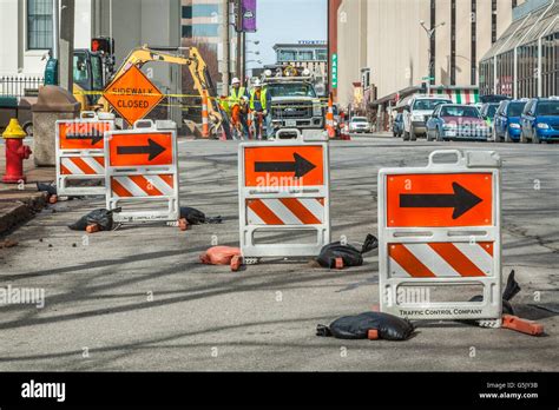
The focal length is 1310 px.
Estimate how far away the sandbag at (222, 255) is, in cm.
1193.0
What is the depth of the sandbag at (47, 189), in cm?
1893.8
